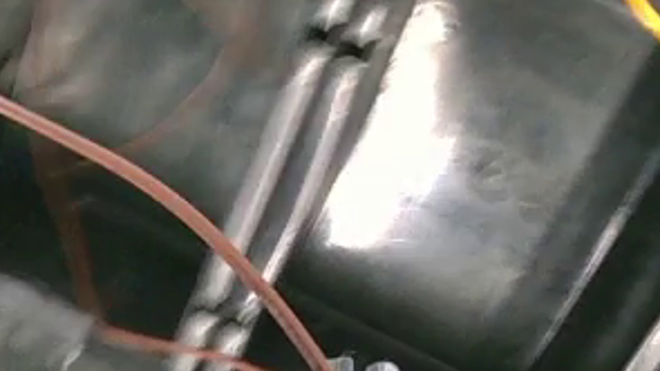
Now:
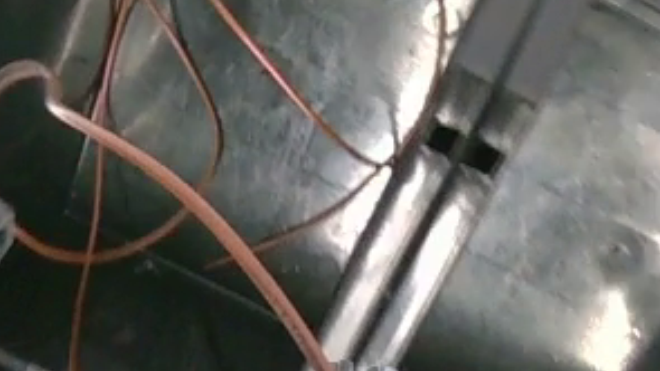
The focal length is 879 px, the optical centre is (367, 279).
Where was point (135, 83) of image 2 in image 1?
[66, 34]
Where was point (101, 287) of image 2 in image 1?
[34, 215]
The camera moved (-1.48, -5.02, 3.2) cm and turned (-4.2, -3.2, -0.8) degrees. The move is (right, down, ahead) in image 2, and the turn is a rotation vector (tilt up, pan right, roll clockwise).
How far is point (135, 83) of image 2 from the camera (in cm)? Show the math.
Same point in image 1: (66, 34)
Lens distortion: small
With the camera's turn undone = (66, 34) rotated by (4.2, 3.2, 0.8) degrees = (117, -36)
Parallax in y = -36 − 83 = -119 px
Pixels from centre = -36 − 279 = -315 px
Depth = (focal length × move down − pixels from centre × move ahead) ÷ parallax = (879 × (-5.02) − (-315) × 3.2) ÷ (-119) = (-4412.58 − (-1008)) ÷ (-119) = -3404.58 ÷ (-119) = 28.6 cm
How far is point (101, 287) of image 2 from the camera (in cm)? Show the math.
Same point in image 1: (34, 215)
Lens distortion: small
With the camera's turn undone = (34, 215) rotated by (4.2, 3.2, 0.8) degrees = (88, 147)
Parallax in y = 147 − 287 = -140 px
Pixels from centre = 147 − 279 = -132 px
Depth = (focal length × move down − pixels from centre × move ahead) ÷ parallax = (879 × (-5.02) − (-132) × 3.2) ÷ (-140) = (-4412.58 − (-422.4)) ÷ (-140) = -3990.18 ÷ (-140) = 28.5 cm
